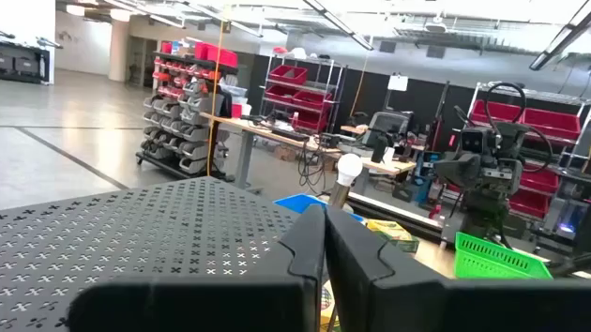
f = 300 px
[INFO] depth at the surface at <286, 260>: 0.07 m
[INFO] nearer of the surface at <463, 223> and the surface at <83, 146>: the surface at <463, 223>
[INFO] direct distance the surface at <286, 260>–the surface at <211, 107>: 2.87 m
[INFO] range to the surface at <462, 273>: 0.56 m
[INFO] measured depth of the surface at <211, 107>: 2.78 m
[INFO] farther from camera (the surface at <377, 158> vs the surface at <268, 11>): the surface at <268, 11>
